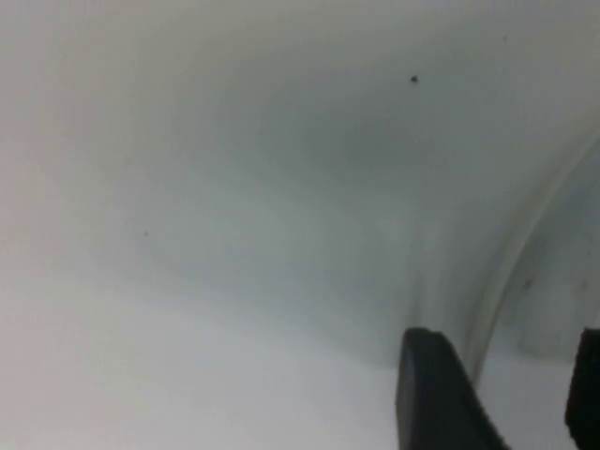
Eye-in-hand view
Measured from the camera, the surface at x=427, y=417 is 77 mm away.
From where the picture was taken, the surface at x=525, y=347 is about 137 mm away.
The distance from the camera to the surface at x=417, y=408 is 80 mm.
Relative to the camera, the surface at x=598, y=224 sits at a depth of 135 mm.
The distance from the camera to the surface at x=479, y=418 is 78 mm.
From the viewpoint of this photo, the surface at x=429, y=377 is 88 mm away.
The estimated depth of the surface at x=541, y=357 from the camera is 137 mm.
